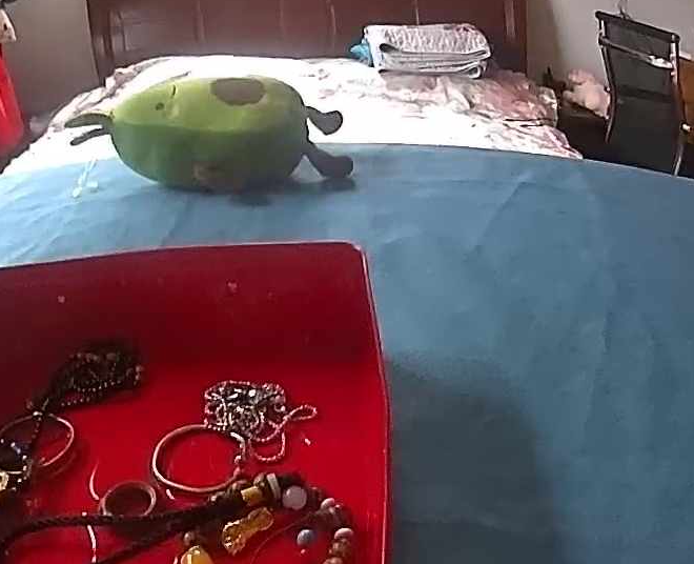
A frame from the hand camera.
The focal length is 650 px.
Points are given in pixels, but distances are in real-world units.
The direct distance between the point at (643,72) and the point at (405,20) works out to 3.3 ft.
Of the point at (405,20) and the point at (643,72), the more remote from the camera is the point at (405,20).
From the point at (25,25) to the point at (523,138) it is 7.1 ft.
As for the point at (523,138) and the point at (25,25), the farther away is the point at (25,25).
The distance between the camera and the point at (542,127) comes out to 6.8 ft.
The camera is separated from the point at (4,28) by 7.0 ft.
